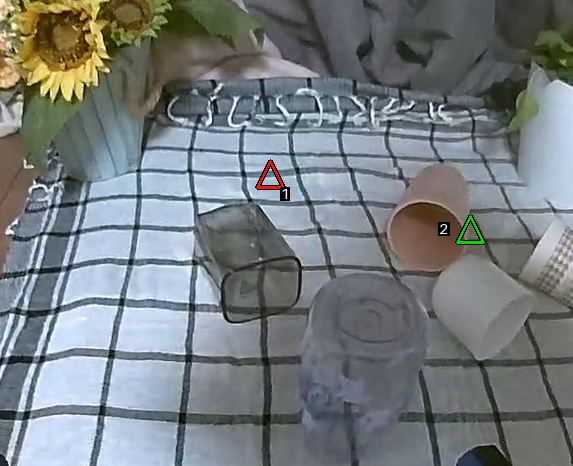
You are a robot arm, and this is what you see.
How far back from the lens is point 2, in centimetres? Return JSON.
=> {"result_cm": 55}
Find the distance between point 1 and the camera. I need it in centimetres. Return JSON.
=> {"result_cm": 60}
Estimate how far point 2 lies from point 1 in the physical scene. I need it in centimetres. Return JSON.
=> {"result_cm": 22}
